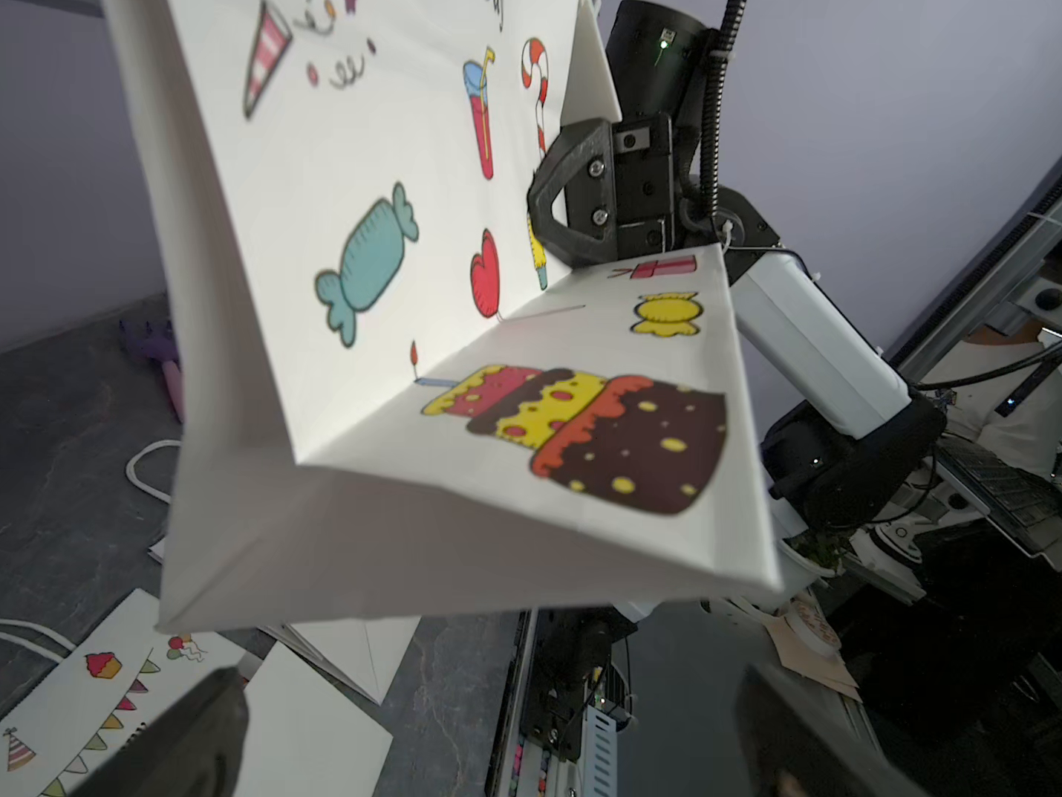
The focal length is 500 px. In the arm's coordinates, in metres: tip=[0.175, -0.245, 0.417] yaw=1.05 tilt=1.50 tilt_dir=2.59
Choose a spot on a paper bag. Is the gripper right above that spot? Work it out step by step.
Paper bag: at (349, 137)
Where the gripper would land: (482, 694)
Gap right in the picture ≈ -0.056 m
Gap up in the picture ≈ 0.050 m
Picture right, in the arm's axes = (cos(yaw), sin(yaw)) = (cos(1.05), sin(1.05)) = (0.498, 0.867)
Picture up, in the arm's axes = (-sin(yaw), cos(yaw)) = (-0.867, 0.498)
Move = gap right * picture right + gap up * picture up = -0.056 * (0.498, 0.867) + 0.050 * (-0.867, 0.498) = (-0.071, -0.024) m
Target = tip + move = (0.175, -0.245) + (-0.071, -0.024) = (0.104, -0.269) m
Length of the move = sqrt((-0.071)^2 + (-0.024)^2) = 0.075 m
Lined up (within 0.02 m)? 0.075 >= 0.02, so no
